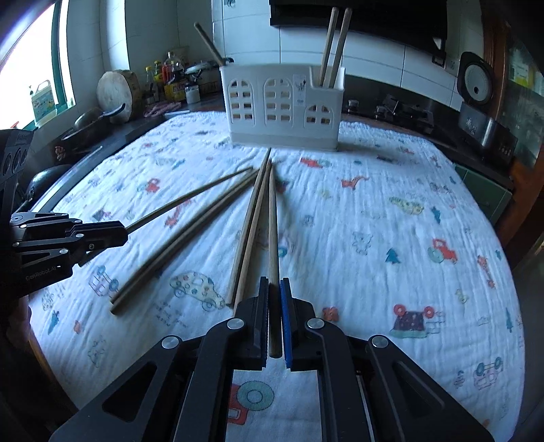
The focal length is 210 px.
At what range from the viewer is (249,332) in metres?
0.075

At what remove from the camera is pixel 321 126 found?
287mm

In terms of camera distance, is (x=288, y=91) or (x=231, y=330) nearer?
(x=231, y=330)

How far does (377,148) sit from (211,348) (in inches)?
15.98

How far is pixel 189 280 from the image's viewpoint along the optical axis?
15.7cm

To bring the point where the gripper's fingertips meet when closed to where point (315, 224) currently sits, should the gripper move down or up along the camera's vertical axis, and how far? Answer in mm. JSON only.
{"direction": "up", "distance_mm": 43}

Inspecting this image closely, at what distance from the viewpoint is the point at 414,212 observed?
0.685 ft

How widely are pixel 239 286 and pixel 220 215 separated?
0.087m

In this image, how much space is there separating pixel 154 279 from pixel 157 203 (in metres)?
0.115

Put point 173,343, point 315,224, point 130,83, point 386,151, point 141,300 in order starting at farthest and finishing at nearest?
point 130,83 > point 386,151 > point 315,224 > point 141,300 > point 173,343

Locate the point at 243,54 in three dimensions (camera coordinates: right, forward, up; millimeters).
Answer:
(-154, 851, 989)

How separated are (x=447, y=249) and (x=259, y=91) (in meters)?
0.326

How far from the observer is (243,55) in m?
0.857

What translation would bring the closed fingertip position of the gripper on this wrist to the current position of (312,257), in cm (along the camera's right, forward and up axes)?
(3.3, 4.1, 1.5)

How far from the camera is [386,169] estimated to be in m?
0.280

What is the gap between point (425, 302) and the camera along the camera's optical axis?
0.436 ft

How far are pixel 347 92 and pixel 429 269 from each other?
105.7 cm

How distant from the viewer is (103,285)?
0.491 feet

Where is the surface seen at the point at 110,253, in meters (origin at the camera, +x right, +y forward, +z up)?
(-0.174, 0.178, -0.024)

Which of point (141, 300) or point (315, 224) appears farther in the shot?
point (315, 224)

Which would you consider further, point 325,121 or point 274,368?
point 325,121

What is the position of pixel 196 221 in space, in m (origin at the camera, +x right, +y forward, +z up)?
(-0.075, 0.200, 0.010)

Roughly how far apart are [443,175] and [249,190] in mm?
360

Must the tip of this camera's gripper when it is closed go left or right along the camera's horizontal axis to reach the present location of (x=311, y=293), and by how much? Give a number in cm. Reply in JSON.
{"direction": "right", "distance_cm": 2.9}

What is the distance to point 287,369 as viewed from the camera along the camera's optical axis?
0.361 feet

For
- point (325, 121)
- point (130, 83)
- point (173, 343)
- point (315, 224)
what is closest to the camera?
point (173, 343)

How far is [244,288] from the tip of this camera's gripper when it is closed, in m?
0.029
